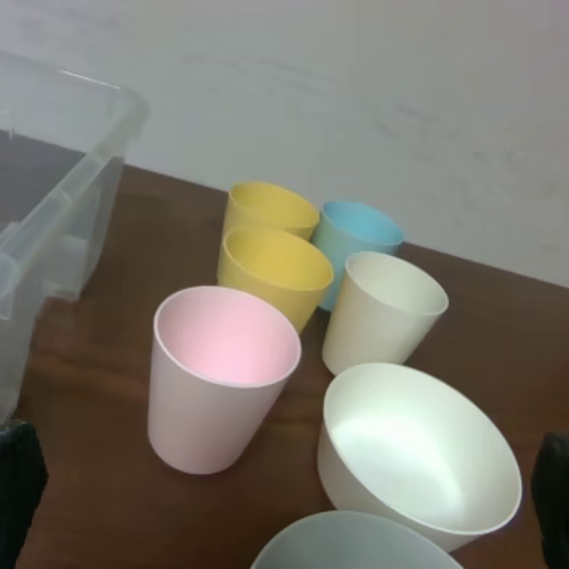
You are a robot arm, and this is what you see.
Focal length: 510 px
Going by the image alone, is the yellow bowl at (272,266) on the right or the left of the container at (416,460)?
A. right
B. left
B

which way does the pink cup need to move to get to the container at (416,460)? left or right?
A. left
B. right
B

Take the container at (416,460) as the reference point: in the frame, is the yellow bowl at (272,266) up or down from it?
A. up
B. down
A

